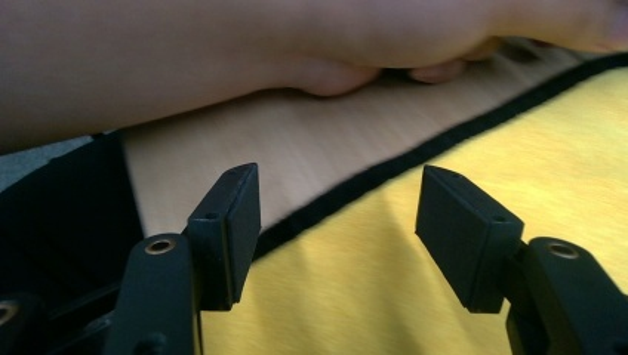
What distance separates pixel <83, 65> from the camera (inches)?
4 inches
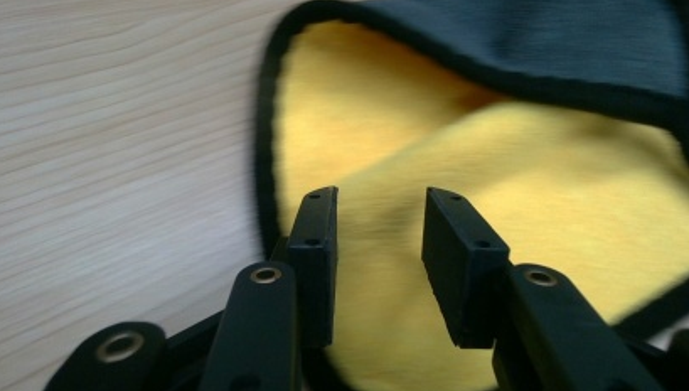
What distance separates pixel <31, 354> from the camera (inches)?
4 inches
